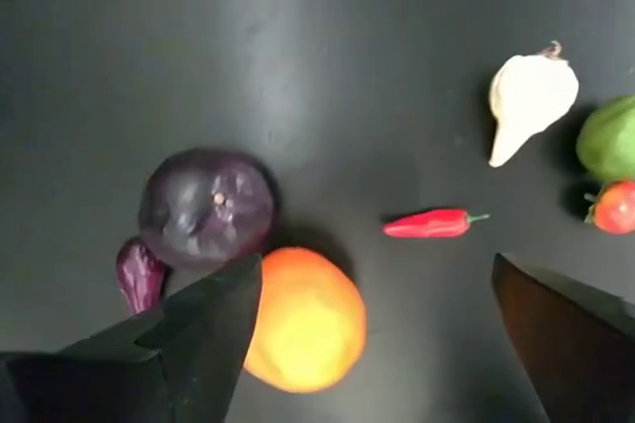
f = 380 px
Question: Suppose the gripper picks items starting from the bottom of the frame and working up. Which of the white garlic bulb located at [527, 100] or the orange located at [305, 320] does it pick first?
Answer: The orange.

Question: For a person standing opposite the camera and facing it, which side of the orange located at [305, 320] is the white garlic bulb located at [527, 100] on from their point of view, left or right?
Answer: Left.

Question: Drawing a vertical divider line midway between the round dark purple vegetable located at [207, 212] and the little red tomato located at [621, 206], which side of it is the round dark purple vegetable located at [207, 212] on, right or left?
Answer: Left.

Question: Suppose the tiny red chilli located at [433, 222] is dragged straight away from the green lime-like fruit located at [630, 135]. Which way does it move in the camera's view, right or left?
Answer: Left.

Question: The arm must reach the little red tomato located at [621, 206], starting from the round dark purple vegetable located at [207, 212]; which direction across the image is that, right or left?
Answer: Right.

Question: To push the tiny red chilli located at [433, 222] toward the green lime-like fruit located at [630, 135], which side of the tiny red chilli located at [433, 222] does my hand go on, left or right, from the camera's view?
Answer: Left.

